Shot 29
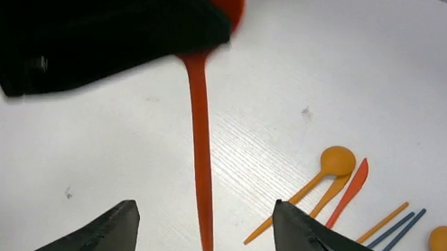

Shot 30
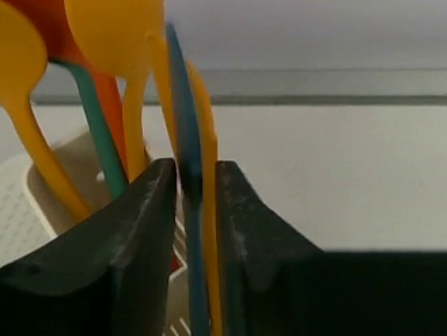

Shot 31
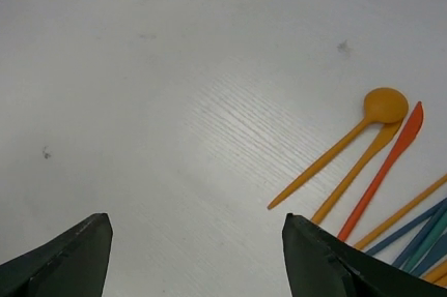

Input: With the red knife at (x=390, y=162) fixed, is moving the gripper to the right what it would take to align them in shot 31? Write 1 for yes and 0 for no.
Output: 1
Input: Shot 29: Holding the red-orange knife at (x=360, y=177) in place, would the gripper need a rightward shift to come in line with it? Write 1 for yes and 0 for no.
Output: 1
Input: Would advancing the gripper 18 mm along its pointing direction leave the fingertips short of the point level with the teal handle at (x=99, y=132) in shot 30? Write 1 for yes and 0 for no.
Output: 1
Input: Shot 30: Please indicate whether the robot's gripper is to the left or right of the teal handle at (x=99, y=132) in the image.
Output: right
